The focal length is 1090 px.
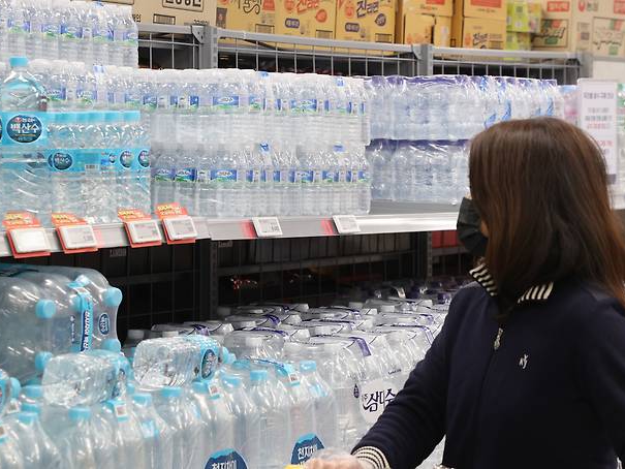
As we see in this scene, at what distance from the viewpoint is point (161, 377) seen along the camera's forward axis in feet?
9.08

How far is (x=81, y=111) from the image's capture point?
9.33ft

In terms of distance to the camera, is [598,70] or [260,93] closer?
[260,93]

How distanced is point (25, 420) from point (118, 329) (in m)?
1.67

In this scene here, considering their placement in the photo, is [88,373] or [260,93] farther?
[260,93]

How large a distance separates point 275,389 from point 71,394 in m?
0.69

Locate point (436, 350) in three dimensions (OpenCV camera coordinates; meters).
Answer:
(0.26, 0.24, 2.24)

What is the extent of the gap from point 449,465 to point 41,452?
872mm

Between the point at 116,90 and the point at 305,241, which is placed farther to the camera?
the point at 305,241

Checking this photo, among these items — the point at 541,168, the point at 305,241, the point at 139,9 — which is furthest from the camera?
the point at 305,241

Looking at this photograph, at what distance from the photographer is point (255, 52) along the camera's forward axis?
401cm

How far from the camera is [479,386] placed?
206cm

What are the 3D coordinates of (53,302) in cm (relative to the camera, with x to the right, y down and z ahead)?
(-62, 16, 261)

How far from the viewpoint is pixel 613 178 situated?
434 centimetres

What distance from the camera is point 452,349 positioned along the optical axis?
219 centimetres

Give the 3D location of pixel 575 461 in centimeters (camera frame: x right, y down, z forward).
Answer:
(48, 41, 198)

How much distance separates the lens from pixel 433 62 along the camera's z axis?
187 inches

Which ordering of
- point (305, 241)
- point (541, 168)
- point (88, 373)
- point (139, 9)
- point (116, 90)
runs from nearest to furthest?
1. point (541, 168)
2. point (88, 373)
3. point (116, 90)
4. point (139, 9)
5. point (305, 241)

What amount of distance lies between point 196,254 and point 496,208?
2.23 metres

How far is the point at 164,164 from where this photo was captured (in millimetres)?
3163

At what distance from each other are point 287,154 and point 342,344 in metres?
0.61

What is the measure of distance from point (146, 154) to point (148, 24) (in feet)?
2.57

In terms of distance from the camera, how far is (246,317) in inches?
145
